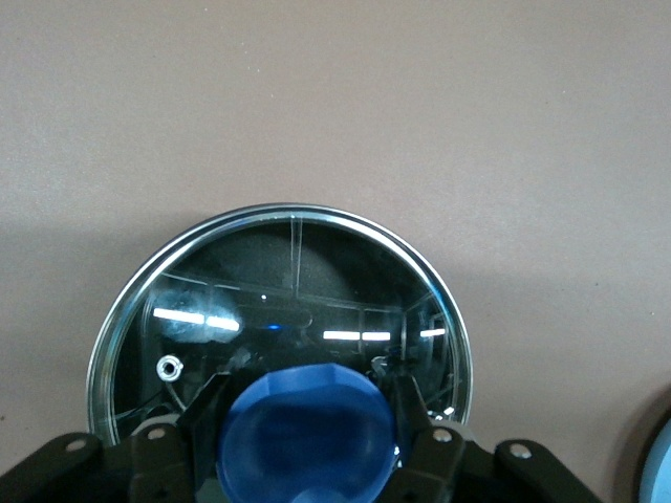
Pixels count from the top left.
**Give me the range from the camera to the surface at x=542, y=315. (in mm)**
The surface at x=542, y=315 sits about 302 mm away.

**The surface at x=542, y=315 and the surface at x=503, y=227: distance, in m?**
Straight line: 0.074 m.

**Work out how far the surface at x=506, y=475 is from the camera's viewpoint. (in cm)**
It's roughly 10.2 cm from the lens.

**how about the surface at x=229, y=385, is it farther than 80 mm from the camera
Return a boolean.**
true

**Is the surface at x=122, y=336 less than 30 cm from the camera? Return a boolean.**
true

